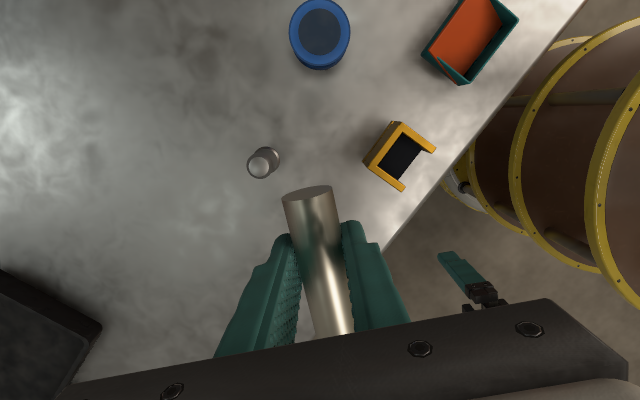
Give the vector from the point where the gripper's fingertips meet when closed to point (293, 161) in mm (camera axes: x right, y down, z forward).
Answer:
(-56, -106, 490)

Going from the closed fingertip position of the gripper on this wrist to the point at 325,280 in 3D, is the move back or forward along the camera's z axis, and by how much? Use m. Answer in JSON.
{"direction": "back", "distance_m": 0.023}

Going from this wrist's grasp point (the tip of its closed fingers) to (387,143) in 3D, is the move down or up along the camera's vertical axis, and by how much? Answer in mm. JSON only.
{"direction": "up", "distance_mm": 126}

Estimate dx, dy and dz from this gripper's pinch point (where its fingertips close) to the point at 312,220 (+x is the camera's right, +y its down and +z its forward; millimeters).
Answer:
(-4, -17, -31)

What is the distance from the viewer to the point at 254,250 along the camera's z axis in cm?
72.5

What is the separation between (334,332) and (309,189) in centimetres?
7.5

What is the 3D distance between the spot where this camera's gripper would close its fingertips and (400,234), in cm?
135.4

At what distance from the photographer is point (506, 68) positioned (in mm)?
626

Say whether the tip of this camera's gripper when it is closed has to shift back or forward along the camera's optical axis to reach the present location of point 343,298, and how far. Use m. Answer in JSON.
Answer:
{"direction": "back", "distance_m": 0.018}

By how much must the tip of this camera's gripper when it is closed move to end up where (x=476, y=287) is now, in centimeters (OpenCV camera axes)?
(17.0, 6.9, 17.3)

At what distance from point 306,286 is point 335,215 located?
0.040m

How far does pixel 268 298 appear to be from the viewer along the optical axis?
116mm

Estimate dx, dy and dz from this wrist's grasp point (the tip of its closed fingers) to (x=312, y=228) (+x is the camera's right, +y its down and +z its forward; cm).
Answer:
(-0.4, -1.3, -3.0)

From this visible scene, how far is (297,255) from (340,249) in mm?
22

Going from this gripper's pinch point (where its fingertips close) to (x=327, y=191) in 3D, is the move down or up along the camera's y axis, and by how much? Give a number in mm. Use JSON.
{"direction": "up", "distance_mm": 30}

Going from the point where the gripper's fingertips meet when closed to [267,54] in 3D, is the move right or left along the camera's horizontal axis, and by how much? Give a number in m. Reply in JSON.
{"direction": "left", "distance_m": 0.101}

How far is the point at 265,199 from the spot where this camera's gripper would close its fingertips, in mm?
525

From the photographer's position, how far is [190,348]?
2.597 feet

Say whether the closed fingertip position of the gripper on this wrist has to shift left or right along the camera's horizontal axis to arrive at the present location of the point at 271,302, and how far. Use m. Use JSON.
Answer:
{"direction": "left", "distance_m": 0.018}

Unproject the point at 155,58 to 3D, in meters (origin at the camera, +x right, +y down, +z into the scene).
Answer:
(-0.314, -0.270, 0.623)
